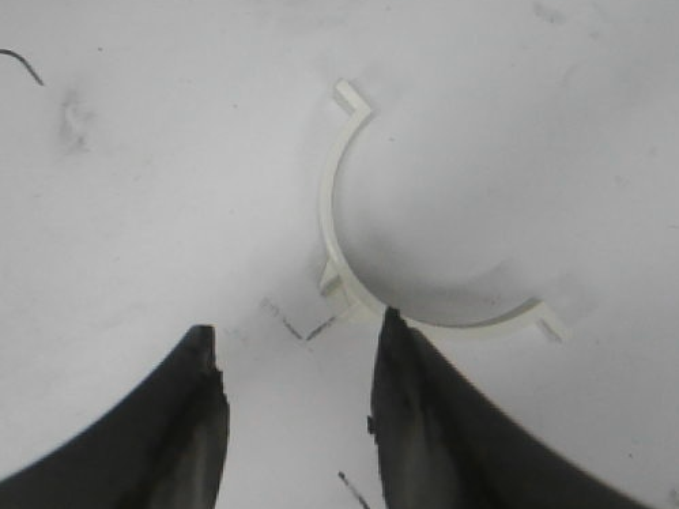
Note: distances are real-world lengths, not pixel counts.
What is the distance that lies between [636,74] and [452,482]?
280 millimetres

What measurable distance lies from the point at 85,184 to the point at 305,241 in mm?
108

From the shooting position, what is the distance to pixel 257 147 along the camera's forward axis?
309mm

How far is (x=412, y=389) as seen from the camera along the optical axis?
0.102 meters

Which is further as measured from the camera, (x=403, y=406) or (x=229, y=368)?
(x=229, y=368)

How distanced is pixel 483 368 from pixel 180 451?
0.780 feet

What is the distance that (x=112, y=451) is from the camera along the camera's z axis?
3.05 inches

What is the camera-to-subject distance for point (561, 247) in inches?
12.11

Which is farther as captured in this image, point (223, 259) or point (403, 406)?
point (223, 259)

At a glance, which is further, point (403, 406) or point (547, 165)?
point (547, 165)

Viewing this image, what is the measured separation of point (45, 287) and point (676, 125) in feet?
0.978

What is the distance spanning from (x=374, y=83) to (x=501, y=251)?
97 mm

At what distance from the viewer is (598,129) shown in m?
0.309

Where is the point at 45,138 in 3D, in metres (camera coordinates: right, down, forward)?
(-0.139, -0.055, 0.309)

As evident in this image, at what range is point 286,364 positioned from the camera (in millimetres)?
307

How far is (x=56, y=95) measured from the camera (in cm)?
30.9

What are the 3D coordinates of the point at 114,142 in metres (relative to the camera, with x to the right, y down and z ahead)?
(-0.106, -0.053, 0.309)

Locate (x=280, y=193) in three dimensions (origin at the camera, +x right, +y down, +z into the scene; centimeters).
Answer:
(-2.7, -2.8, 30.9)

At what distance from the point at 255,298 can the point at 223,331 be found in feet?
0.068

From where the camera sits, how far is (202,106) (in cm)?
31.0

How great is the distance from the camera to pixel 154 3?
0.310 meters
